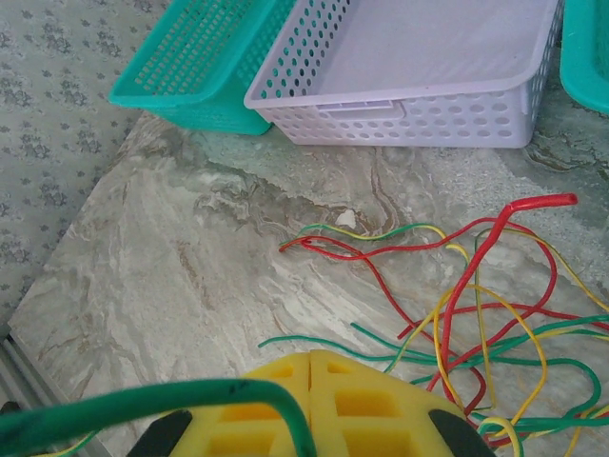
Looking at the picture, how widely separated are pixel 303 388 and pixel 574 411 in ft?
0.67

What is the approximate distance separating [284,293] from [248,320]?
43mm

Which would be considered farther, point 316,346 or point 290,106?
point 290,106

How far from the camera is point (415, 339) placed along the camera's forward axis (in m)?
0.26

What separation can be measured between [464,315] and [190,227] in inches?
12.94

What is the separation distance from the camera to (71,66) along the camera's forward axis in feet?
2.12

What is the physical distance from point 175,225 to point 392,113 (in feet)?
1.02

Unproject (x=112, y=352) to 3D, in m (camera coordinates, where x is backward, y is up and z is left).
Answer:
(-0.426, -0.143, 0.223)

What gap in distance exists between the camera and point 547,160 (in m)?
0.27

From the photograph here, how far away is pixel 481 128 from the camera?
27.4 cm

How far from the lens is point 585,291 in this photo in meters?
0.22

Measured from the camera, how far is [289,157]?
420 mm

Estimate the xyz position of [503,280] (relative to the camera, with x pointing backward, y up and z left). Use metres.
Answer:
(-0.251, -0.035, -0.134)

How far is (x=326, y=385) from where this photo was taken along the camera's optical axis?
0.238 ft

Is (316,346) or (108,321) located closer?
(316,346)

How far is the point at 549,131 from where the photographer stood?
0.918 ft

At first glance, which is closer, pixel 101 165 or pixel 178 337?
pixel 178 337

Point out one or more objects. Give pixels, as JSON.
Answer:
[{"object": "wires", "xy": [476, 314]}, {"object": "green wire", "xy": [142, 406]}]
